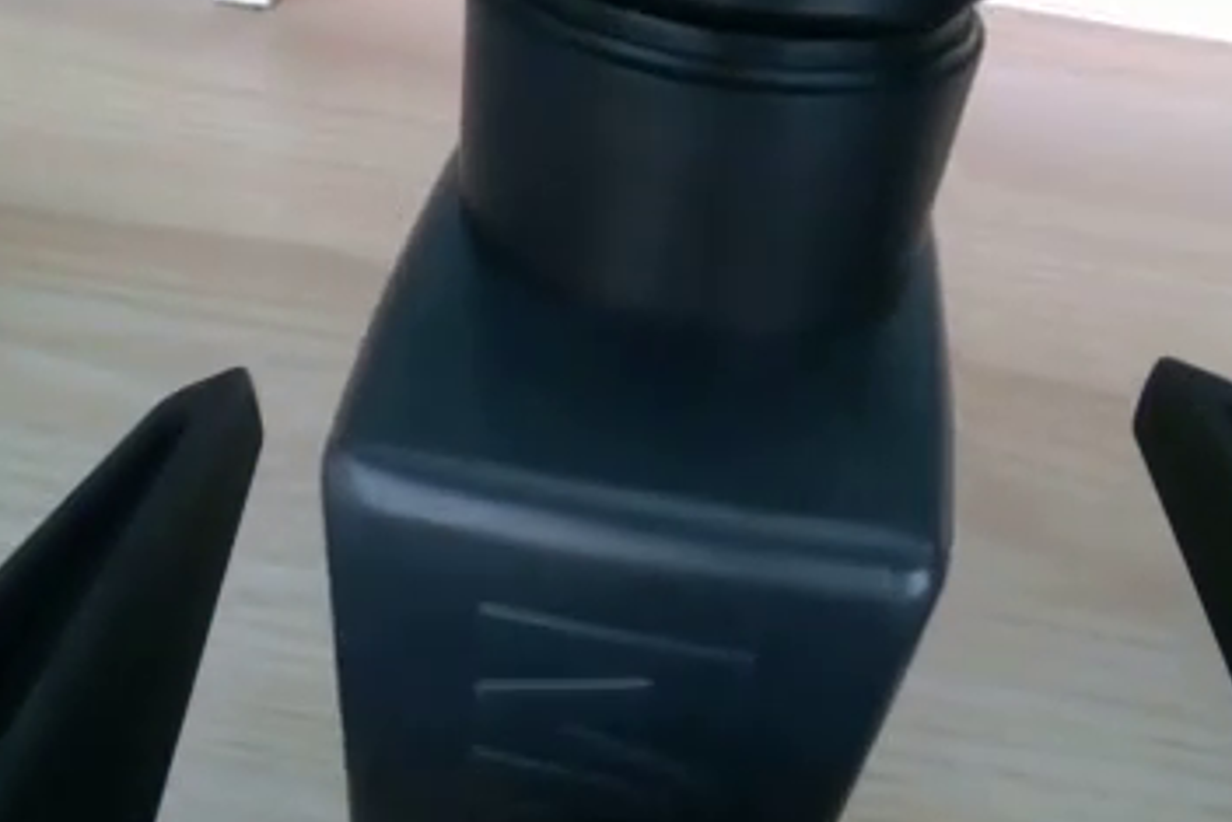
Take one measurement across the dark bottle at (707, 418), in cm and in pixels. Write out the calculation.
Physical size ≈ 3.3 cm
Edge pixels: (355, 368), (954, 453)
Apparent size = √((954 - 355)² + (453 - 368)²) = 605 px
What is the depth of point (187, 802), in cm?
14.9
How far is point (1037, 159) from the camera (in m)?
0.322
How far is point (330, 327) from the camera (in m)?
0.231
